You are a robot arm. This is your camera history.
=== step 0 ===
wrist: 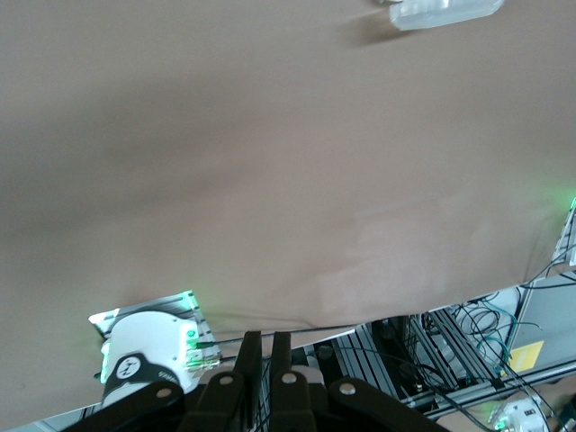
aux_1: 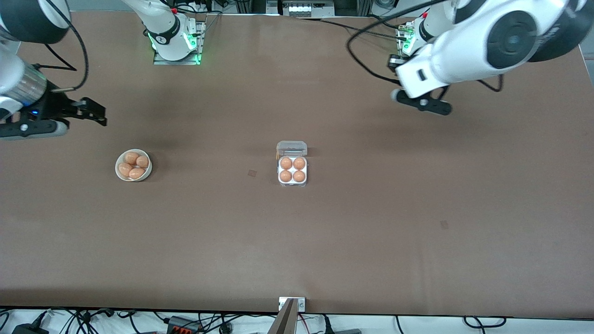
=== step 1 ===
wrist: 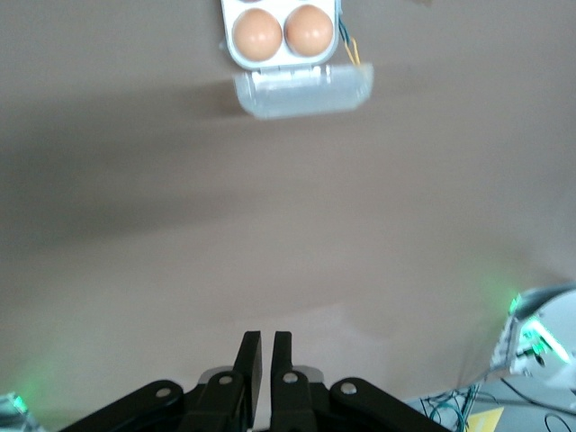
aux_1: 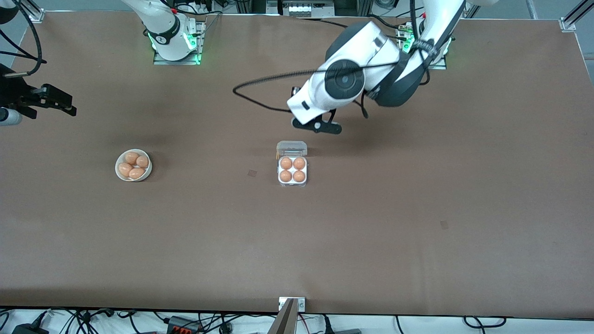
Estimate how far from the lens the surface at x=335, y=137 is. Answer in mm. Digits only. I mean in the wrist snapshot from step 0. 552
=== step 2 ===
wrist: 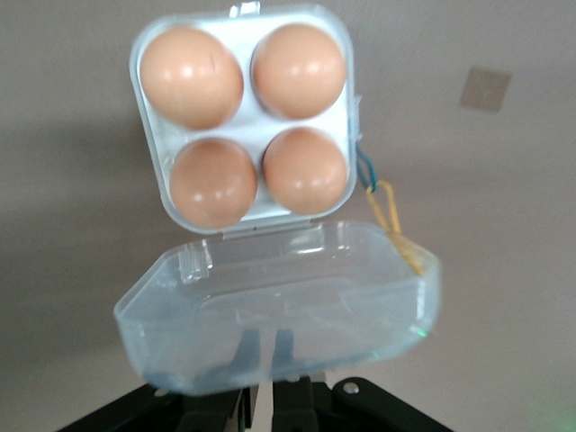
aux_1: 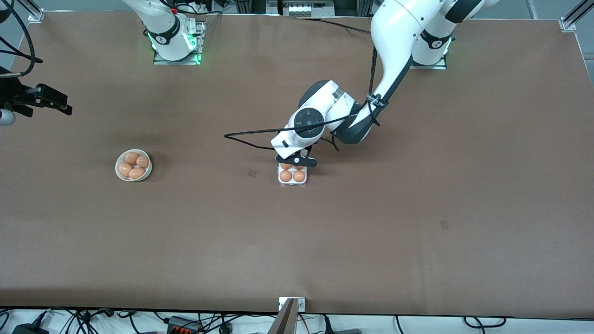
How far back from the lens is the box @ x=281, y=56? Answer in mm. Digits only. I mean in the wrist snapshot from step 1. 306
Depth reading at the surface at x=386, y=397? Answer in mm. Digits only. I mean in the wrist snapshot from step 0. 106
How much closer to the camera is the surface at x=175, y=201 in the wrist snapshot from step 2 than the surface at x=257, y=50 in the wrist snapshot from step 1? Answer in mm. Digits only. 126
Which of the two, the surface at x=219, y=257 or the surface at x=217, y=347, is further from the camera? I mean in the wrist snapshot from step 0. surface at x=217, y=347
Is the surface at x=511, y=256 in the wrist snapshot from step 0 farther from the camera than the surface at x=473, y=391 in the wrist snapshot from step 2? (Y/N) Y
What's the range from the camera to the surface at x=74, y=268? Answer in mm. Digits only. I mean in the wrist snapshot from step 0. 585
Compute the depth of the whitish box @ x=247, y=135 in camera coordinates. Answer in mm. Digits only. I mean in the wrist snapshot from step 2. 174
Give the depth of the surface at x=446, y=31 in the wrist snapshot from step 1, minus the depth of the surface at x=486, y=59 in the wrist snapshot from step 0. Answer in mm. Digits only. -168
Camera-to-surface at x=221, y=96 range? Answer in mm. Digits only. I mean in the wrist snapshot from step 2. 144
